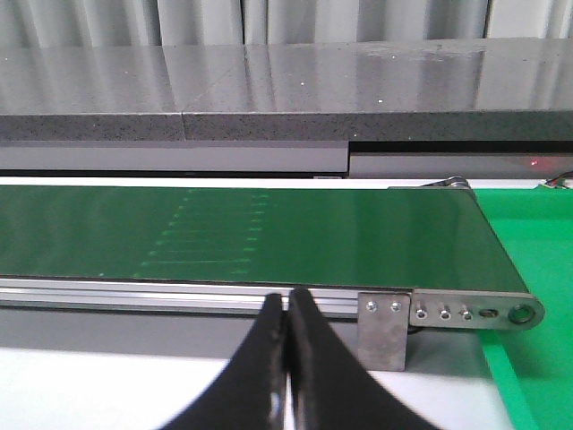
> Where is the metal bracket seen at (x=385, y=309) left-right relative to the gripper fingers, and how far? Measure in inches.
2.5 in right
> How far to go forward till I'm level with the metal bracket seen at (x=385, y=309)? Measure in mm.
153 mm
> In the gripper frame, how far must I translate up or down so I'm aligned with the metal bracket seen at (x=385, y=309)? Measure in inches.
3.8 in down
